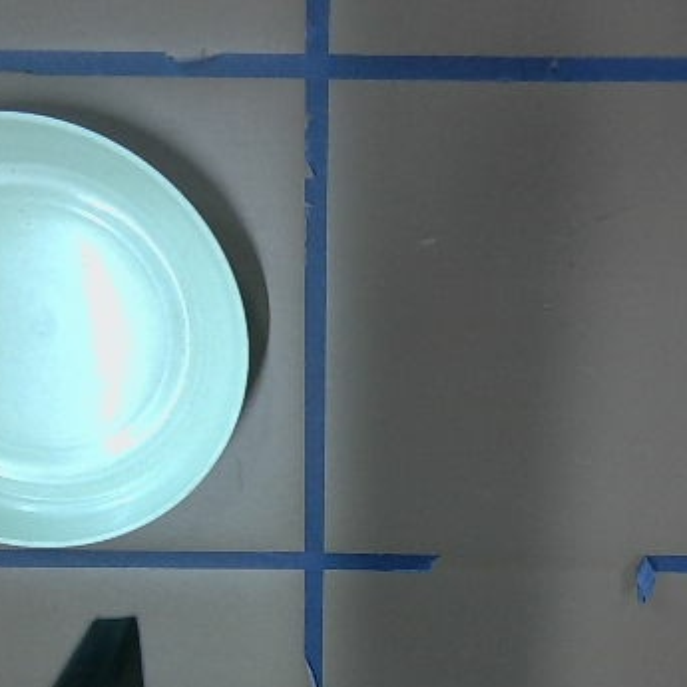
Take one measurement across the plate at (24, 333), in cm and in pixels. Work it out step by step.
Real span ≈ 19.6 cm
Opposite edges: (20, 114), (20, 544)
Span in the image = 544 - 114 = 430 px
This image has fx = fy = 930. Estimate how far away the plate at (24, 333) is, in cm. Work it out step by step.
Distance = focal length × real span / span in the image = 930 × 19.6 / 430 = 42.4 cm
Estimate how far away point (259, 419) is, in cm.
44.7
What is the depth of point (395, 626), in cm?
48.7
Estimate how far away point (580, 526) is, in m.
0.467
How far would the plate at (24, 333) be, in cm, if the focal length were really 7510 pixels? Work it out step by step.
Distance = focal length × real span / span in the image = 7510 × 19.6 / 430 = 342.3 cm
